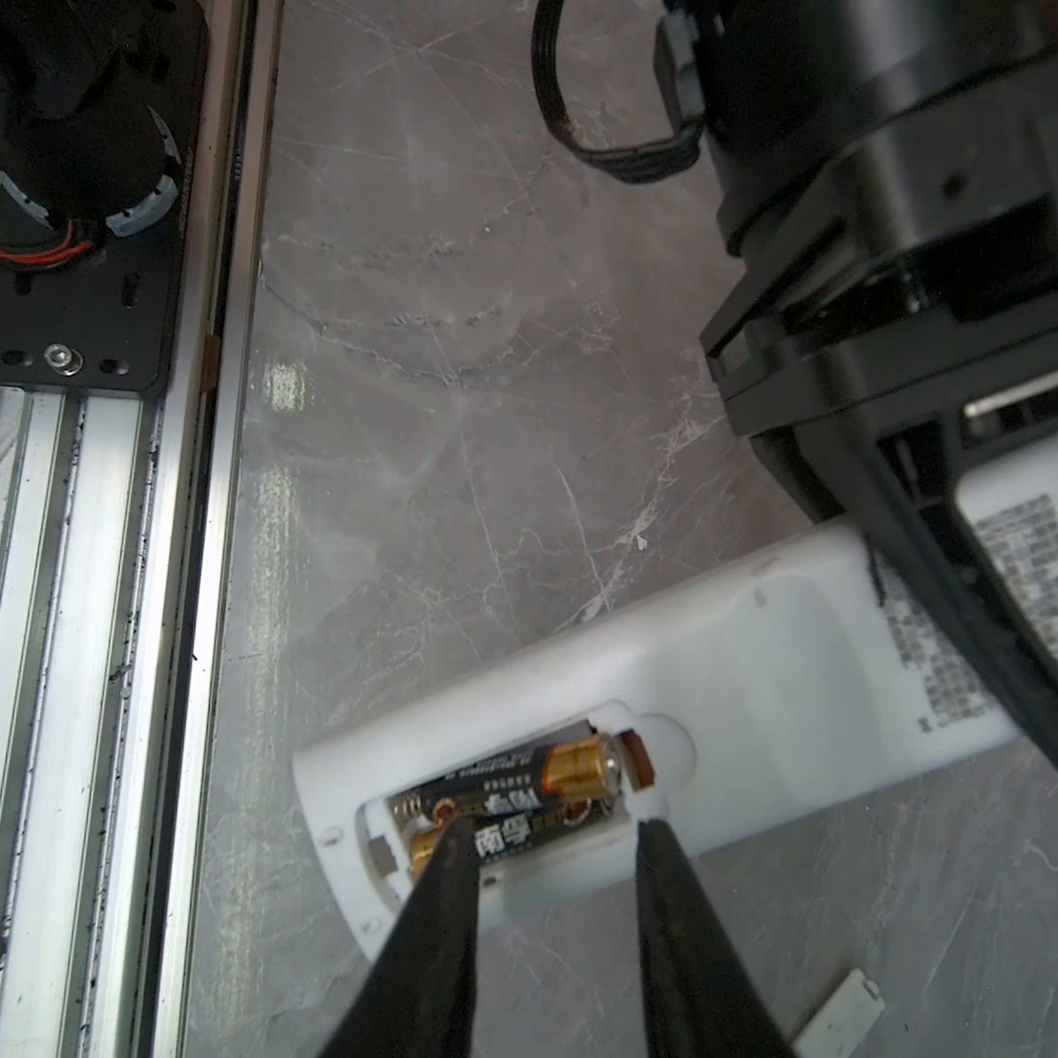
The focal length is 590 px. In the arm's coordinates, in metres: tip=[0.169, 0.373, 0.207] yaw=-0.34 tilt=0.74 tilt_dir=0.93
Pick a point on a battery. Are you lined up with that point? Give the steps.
Battery: at (562, 773)
Where the gripper would land, going straight down: (530, 816)
Gap right in the picture ~ 0.006 m
Gap up in the picture ~ 0.008 m
Picture right, in the arm's axes = (cos(yaw), sin(yaw)) = (cos(-0.34), sin(-0.34)) = (0.943, -0.333)
Picture up, in the arm's axes = (-sin(yaw), cos(yaw)) = (0.333, 0.943)
Move = gap right * picture right + gap up * picture up = 0.006 * (0.943, -0.333) + 0.008 * (0.333, 0.943) = (0.008, 0.006) m
Target = tip + move = (0.169, 0.373) + (0.008, 0.006) = (0.177, 0.379) m
Length of the move = sqrt(0.008**2 + 0.006**2) = 0.010 m
Lined up (within 0.02 m)? 0.010 < 0.02, so yes
